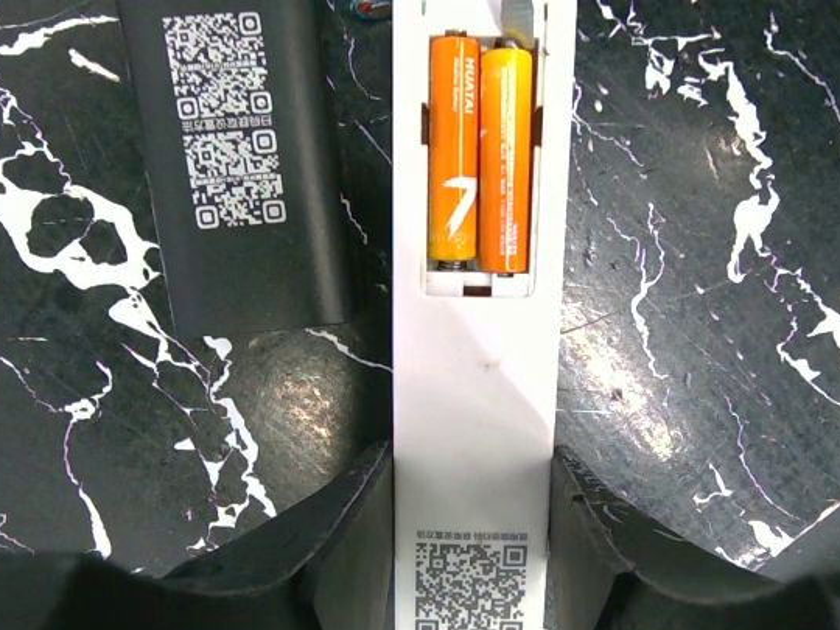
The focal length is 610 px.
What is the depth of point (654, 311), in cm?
15.0
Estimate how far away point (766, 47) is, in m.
0.139
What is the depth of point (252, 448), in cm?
15.0
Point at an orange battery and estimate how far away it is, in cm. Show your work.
Pixel: (453, 100)
Opposite edges: (452, 268), (455, 36)
Apparent span = sqrt((455 - 452)^2 + (268 - 36)^2) = 232 px
True span ≈ 4.4 cm
Depth = focal length * true span / apparent span = 610 * 4.4 / 232 = 11.6 cm
